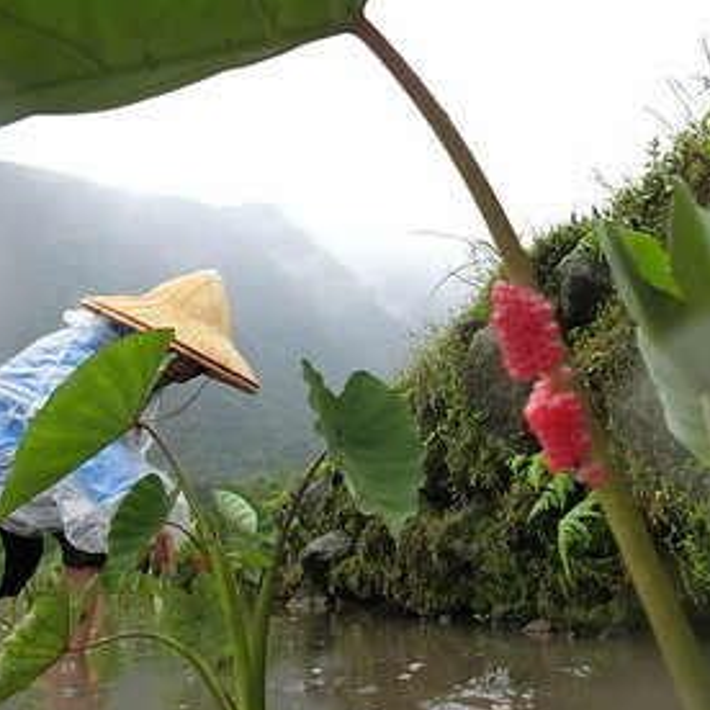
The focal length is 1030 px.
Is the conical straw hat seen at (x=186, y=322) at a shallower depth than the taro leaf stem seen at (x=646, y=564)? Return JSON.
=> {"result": false}
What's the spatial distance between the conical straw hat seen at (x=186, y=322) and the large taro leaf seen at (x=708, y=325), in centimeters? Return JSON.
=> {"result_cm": 191.8}
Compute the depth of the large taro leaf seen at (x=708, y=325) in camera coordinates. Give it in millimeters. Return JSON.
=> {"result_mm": 590}
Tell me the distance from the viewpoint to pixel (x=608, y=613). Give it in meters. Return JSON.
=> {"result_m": 2.342}
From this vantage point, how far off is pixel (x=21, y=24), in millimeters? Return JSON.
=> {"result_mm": 510}
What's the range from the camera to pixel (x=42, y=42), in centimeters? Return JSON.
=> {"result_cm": 52.2}
